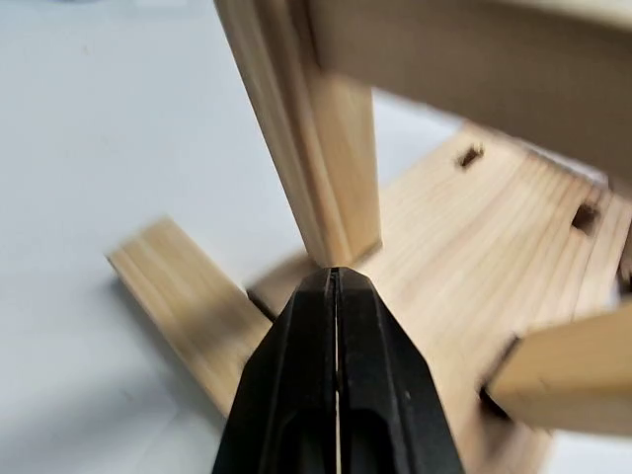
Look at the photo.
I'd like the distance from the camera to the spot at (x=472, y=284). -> About 15.2 centimeters
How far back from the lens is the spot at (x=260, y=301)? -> About 13.2 centimeters
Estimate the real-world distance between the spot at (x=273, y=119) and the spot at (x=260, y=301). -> About 7.6 centimeters
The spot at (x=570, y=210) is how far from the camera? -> About 19.9 centimeters
